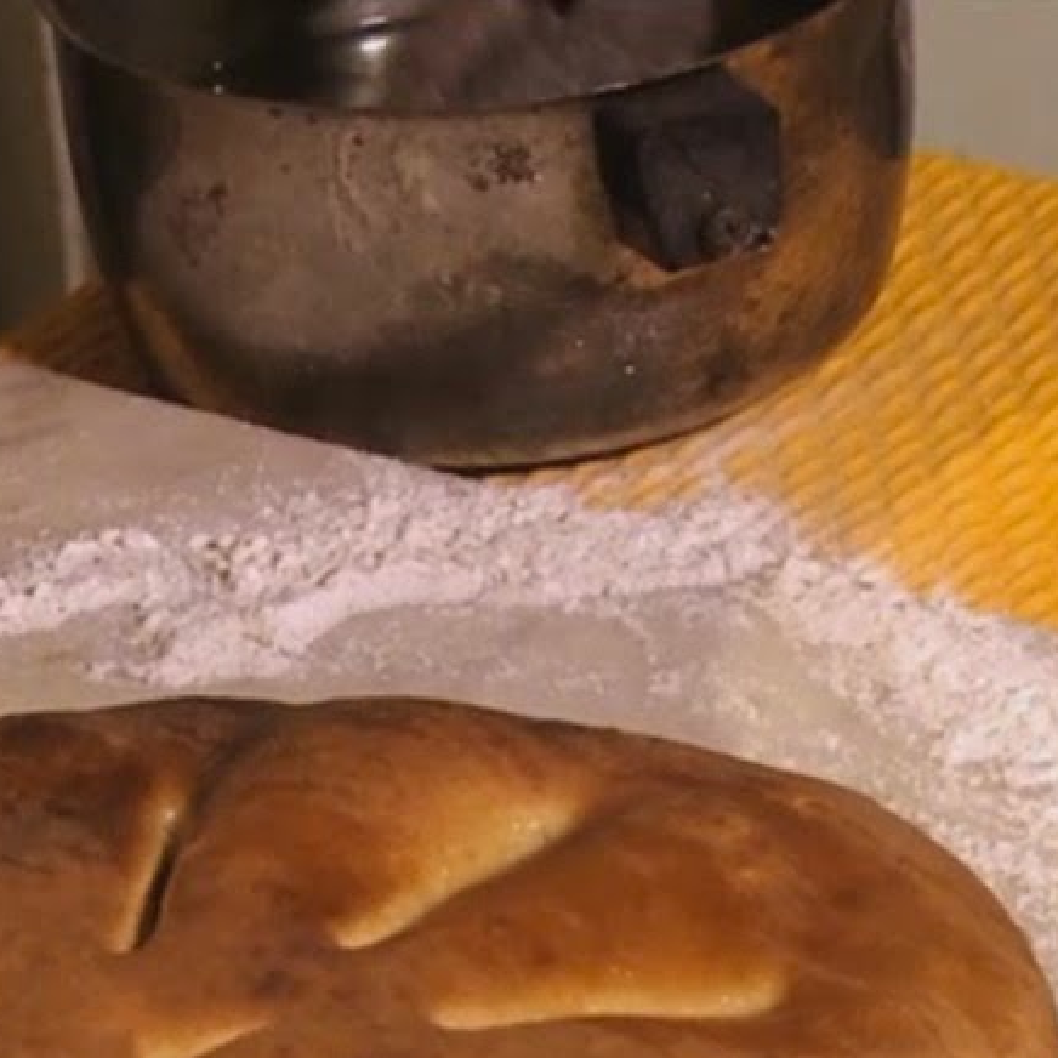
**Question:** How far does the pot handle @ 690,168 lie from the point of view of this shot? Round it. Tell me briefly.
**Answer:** The pot handle @ 690,168 is at a depth of 1.3 metres.

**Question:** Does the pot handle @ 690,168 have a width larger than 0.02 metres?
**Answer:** yes

